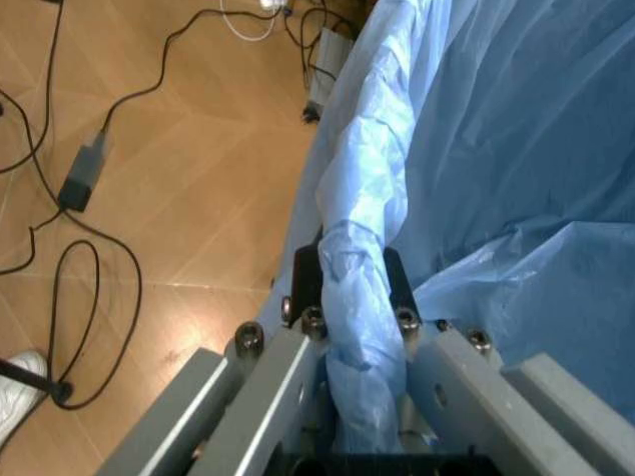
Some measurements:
Q: The point at (20, 165) or the point at (342, 53), farther from camera? Use a full sentence.
A: Comparing how far the point at (20, 165) and the point at (342, 53) are from the camera, the farther is the point at (342, 53).
Q: Is the point at (312, 37) nearer the camera than the point at (101, 173), or is it the reverse? Use a full sentence.
A: Looking at the point at (312, 37) and the point at (101, 173), what sits nearer the lens is the point at (101, 173).
Q: Can you tell how far the point at (200, 307) is from the camera? Round it. Use a full sentence.
A: Looking through the camera, the point at (200, 307) is about 82 cm away.
